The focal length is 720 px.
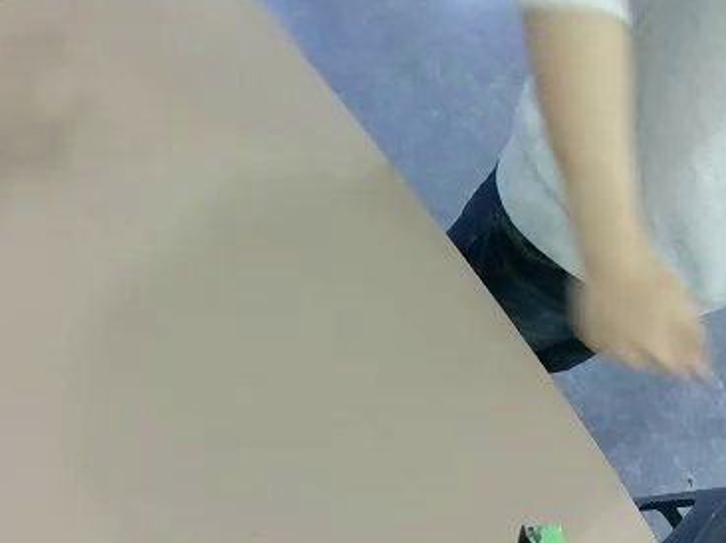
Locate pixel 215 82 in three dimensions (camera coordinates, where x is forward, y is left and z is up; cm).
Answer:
(60.4, 12.5, 16.7)

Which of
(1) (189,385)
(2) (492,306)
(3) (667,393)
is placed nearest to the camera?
(1) (189,385)

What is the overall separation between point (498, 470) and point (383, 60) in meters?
1.66

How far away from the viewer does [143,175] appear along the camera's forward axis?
1.798 ft

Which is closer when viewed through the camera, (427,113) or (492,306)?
(492,306)

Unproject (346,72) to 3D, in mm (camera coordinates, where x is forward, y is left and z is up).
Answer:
(1938, 38, 550)

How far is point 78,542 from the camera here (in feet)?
1.38

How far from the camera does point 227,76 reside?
2.000 feet

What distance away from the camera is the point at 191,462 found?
0.46 m

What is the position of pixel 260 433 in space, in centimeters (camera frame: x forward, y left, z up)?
(48.2, 6.9, -11.1)

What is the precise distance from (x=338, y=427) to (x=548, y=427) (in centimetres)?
16.7

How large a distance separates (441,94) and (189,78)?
4.824 feet

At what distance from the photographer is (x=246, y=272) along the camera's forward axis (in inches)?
20.93

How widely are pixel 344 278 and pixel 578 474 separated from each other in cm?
23.7

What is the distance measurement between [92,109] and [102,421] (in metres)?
0.27

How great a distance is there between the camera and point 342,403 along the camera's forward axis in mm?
505

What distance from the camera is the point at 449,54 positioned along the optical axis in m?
2.07

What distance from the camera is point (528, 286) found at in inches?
31.59

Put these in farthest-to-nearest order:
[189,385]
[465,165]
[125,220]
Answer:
1. [465,165]
2. [125,220]
3. [189,385]

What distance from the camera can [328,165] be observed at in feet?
1.94

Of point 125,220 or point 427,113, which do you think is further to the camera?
point 427,113

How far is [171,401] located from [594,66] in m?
0.37

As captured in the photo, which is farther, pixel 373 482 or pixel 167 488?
pixel 373 482
